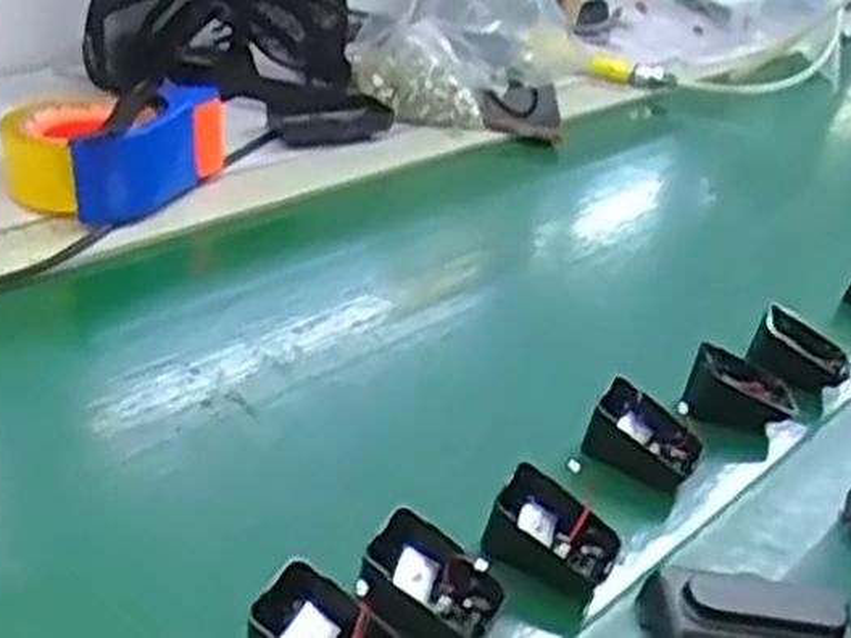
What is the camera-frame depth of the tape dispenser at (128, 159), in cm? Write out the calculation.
Opposite edges: (2, 170), (224, 143)
True span parallel to the image plane ≈ 16.2 cm
Apparent span = √((224 - 2)² + (170 - 143)²) = 224 px
Focal length ≈ 1090 px
Distance = focal length · true span / apparent span = 1090 · 16.2 / 224 = 78.8 cm
